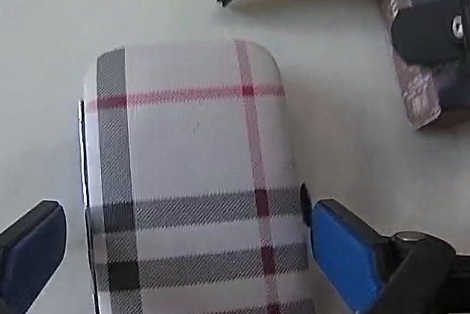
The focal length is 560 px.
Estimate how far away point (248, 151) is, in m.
0.146
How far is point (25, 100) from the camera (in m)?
0.181
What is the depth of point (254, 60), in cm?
15.6
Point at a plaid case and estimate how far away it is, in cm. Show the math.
Location: (200, 263)
Opposite edges: (86, 220), (300, 199)
Size in pixels = √((300 − 86)² + (220 − 199)²) = 215 px
Actual size ≈ 5.6 cm
Distance = focal length × actual size / size in pixels = 560 × 5.6 / 215 = 14.6 cm
